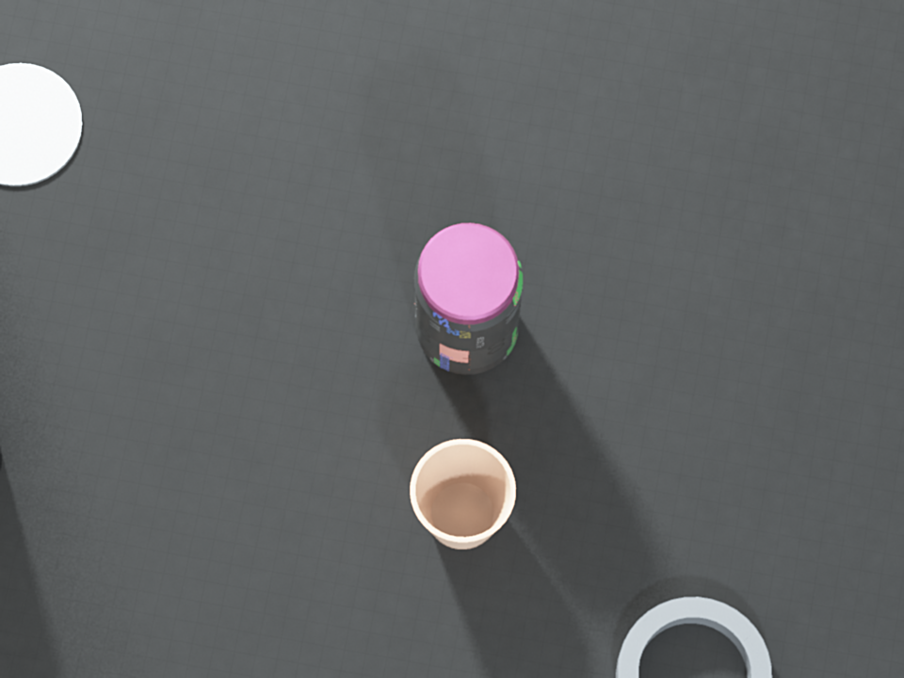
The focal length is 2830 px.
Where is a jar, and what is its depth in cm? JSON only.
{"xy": [467, 298], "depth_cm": 185.6}
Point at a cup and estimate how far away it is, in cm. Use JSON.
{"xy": [462, 492], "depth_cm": 195.6}
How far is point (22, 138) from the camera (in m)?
2.025
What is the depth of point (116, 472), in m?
1.963
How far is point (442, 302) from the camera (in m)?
1.856
